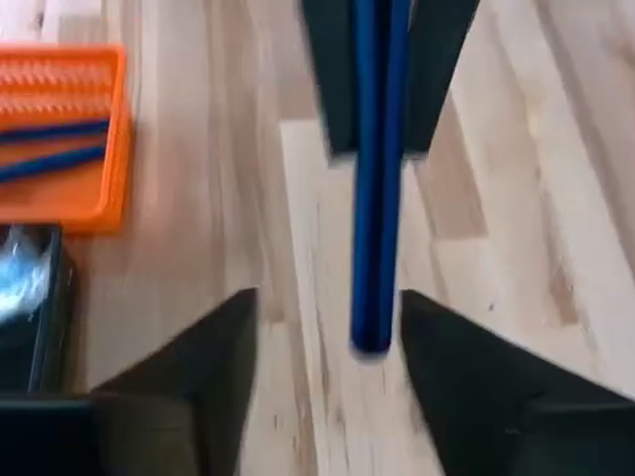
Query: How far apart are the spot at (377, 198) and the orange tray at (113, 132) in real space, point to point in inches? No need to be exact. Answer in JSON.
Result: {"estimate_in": 8}
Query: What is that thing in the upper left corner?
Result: It is an orange tray with a couple of slim blue items in it.
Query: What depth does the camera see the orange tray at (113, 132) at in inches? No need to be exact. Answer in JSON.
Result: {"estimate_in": 9}
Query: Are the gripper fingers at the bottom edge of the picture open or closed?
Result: They are open, with a clear gap between them.
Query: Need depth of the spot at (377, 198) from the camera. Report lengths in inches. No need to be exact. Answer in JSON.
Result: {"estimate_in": 3}
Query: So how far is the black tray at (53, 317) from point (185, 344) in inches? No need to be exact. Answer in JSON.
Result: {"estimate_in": 7}
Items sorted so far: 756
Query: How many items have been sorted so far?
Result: 756 items
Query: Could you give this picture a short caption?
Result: A long blue object hangs over a pale wooden surface, seen from a gripper's camera.
